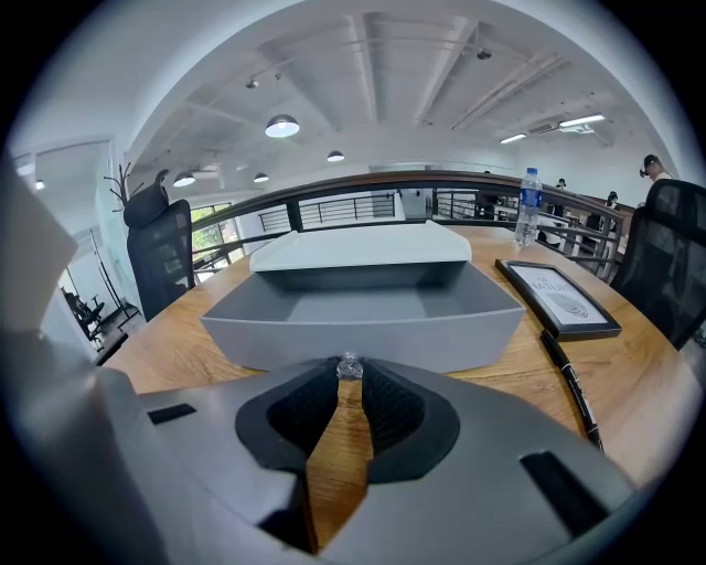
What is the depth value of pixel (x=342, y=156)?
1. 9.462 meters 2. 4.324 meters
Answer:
2.
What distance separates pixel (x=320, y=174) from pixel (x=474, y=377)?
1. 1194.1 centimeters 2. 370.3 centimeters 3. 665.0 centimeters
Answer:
3.
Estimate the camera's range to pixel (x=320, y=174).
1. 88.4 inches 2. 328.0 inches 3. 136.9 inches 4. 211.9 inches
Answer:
4.
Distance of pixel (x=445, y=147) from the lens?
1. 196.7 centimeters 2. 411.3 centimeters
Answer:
2.
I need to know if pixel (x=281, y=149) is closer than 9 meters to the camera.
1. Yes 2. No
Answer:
1.
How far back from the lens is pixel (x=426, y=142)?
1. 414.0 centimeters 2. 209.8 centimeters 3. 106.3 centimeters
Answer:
1.
